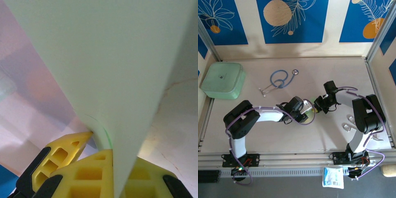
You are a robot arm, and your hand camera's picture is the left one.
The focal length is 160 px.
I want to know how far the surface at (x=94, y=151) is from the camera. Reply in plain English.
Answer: Relative to the camera, the surface at (x=94, y=151) sits at a depth of 204 mm.
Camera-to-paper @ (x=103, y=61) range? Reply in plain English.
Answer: The paper @ (x=103, y=61) has a depth from the camera of 77 mm.
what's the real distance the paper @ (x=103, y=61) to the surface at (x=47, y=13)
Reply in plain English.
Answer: The distance separating the paper @ (x=103, y=61) and the surface at (x=47, y=13) is roughly 33 mm.
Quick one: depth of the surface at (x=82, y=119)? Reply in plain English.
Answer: The depth at the surface at (x=82, y=119) is 150 mm.
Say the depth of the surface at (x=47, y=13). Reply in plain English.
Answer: The distance between the camera and the surface at (x=47, y=13) comes out to 76 mm.
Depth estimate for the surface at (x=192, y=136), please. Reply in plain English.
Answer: In this image, the depth of the surface at (x=192, y=136) is roughly 79 mm.
